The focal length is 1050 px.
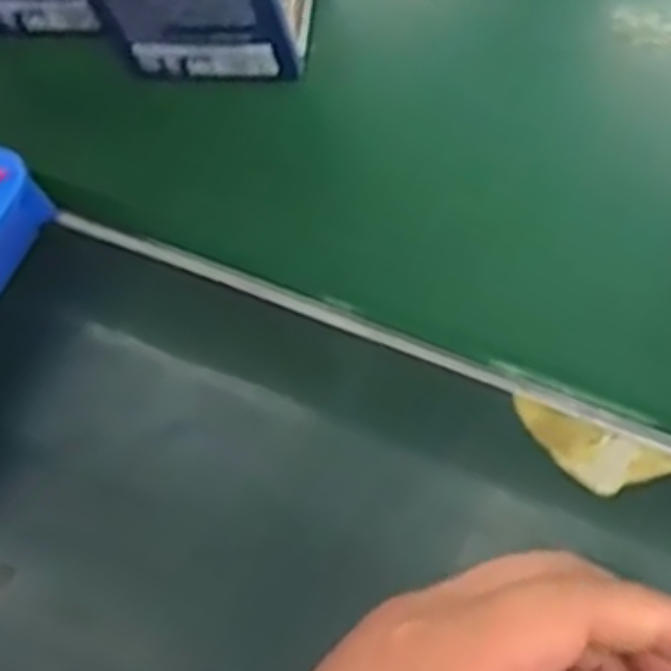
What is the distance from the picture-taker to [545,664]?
0.920 ft

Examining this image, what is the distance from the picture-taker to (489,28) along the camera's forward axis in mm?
1153

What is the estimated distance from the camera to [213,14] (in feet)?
1.479

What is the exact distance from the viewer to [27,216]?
444mm

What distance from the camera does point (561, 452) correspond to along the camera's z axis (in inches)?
15.75

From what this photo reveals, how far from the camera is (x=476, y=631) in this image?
0.923 ft

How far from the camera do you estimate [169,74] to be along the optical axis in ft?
1.630

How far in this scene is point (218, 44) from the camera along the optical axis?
47.0 centimetres

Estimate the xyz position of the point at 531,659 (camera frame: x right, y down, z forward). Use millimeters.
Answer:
(51, 82, 278)

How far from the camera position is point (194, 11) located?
0.447 meters

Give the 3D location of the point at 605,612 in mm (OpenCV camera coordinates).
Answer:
(73, 74, 286)
